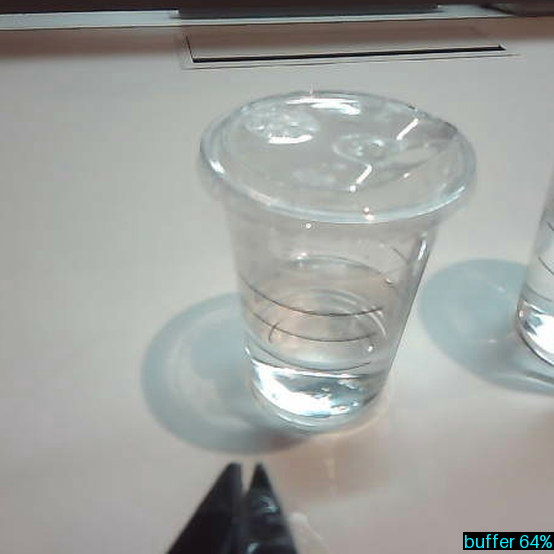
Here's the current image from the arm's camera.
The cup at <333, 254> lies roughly 3.7 inches from the fingertips.
